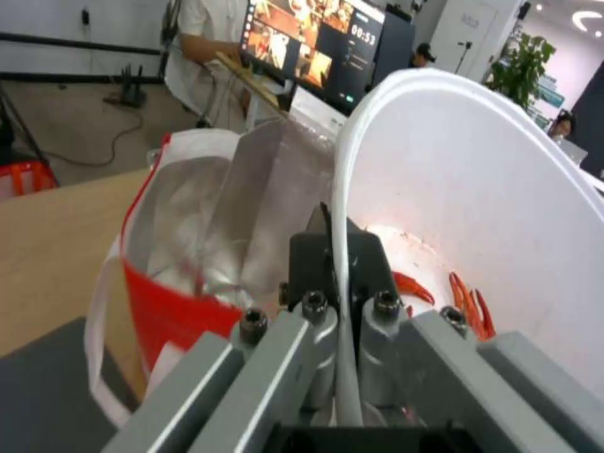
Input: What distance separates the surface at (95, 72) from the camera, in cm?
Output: approximately 261.3 centimetres
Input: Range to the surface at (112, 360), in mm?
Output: approximately 453 millimetres
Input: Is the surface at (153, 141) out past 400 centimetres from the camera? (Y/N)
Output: N
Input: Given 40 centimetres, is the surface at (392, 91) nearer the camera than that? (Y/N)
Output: Y
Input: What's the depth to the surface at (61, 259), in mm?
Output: approximately 529 millimetres
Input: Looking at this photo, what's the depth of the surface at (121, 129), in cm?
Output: approximately 236.6 centimetres
